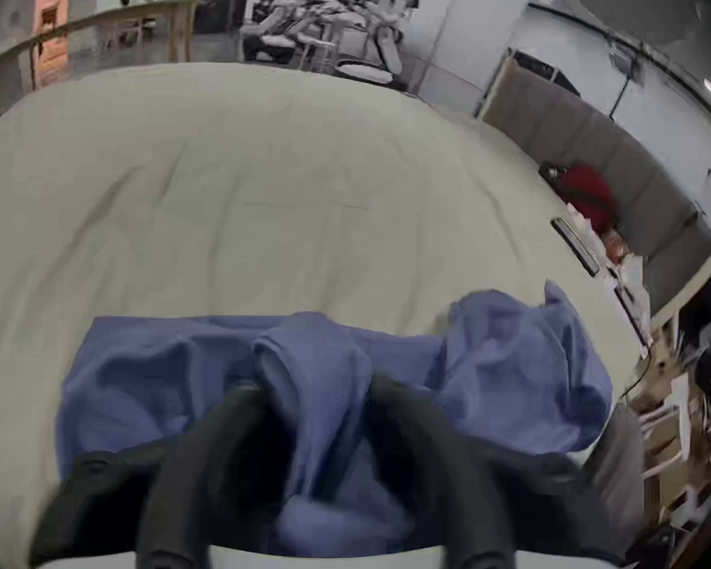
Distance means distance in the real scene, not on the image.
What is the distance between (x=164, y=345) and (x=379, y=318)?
14.6 centimetres

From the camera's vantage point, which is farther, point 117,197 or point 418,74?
point 418,74

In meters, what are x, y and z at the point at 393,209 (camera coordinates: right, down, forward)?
(0.045, -0.085, 0.295)

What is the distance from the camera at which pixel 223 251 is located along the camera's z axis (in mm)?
188

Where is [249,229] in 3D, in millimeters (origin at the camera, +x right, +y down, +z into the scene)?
(-91, -47, 210)

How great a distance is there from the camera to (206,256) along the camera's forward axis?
180 millimetres

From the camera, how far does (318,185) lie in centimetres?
28.0

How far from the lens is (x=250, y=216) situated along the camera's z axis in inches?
8.61

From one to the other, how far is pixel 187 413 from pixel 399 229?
0.806 feet

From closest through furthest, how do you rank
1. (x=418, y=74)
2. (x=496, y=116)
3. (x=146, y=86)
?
(x=146, y=86)
(x=496, y=116)
(x=418, y=74)

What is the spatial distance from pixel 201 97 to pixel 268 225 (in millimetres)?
403

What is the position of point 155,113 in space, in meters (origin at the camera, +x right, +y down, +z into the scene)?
(-0.332, -0.282, 0.291)

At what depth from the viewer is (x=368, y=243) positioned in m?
0.246

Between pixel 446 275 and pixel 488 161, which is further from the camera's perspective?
pixel 488 161

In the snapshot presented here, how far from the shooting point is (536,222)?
44.8 centimetres

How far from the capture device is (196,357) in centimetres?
12.0

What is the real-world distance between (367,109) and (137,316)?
0.621m

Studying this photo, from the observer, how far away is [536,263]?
342 millimetres

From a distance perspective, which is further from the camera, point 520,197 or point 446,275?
point 520,197

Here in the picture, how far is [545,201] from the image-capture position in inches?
22.70

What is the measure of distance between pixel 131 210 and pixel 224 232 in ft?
0.328

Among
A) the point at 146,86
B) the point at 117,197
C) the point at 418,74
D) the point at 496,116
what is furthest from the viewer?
the point at 418,74

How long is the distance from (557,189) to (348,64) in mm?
2220
